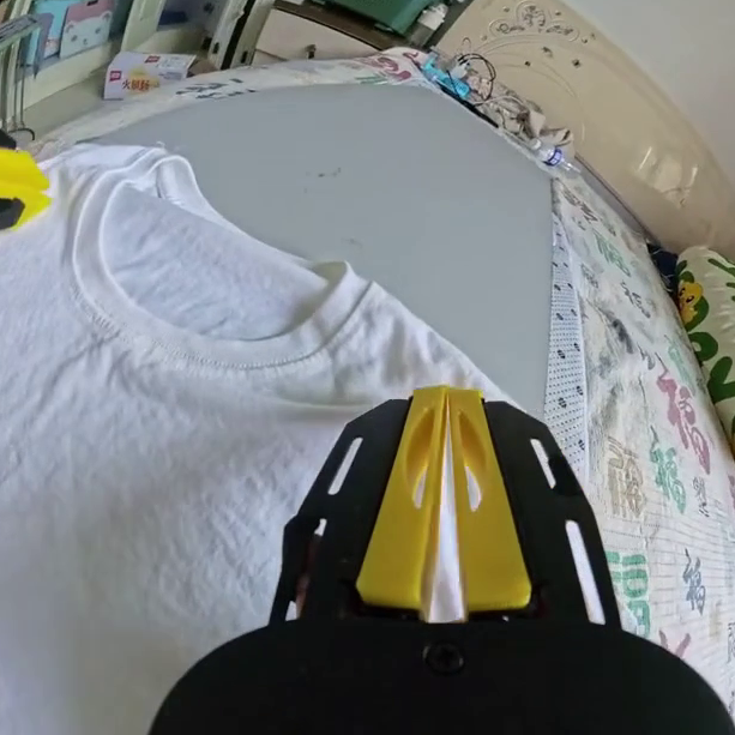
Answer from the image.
| distance camera to the surface at 574,211 (cm) | 83.9 |
| distance camera to the surface at 313,272 (cm) | 24.3 |
| distance camera to the surface at 342,275 (cm) | 25.0 |
| distance camera to the surface at 722,461 (cm) | 48.3 |
| distance camera to the surface at 395,229 (cm) | 33.1 |
| distance camera to the surface at 588,239 (cm) | 74.9 |
| the surface at 564,543 range from camera (cm) | 5.6 |
| the surface at 564,543 to the surface at 395,229 dist (cm) | 32.7 |
